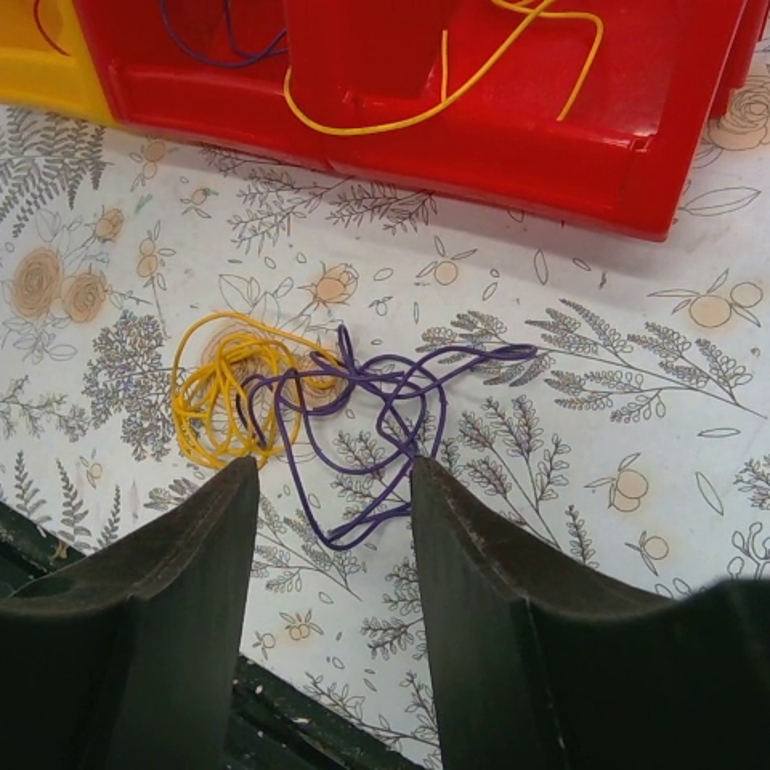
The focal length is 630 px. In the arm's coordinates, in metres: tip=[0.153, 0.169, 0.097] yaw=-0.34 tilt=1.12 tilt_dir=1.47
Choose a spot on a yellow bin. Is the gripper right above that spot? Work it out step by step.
Yellow bin: pixel (20, 48)
Spot straight below the gripper: (444, 488)
Error right in the image ≈ -0.197 m
Error up in the image ≈ 0.219 m
Image right, in the arm's axes = (cos(yaw), sin(yaw)) = (cos(-0.34), sin(-0.34)) = (0.943, -0.333)
Image up, in the arm's axes = (-sin(yaw), cos(yaw)) = (0.333, 0.943)
Move = error right · image right + error up · image up = -0.197 · (0.943, -0.333) + 0.219 · (0.333, 0.943) = (-0.113, 0.272) m
Target = tip + move = (0.153, 0.169) + (-0.113, 0.272) = (0.040, 0.441) m
Length of the move = √((-0.113)² + 0.272²) = 0.295 m
Lined up (within 0.02 m)? 0.295 ≥ 0.02, so no
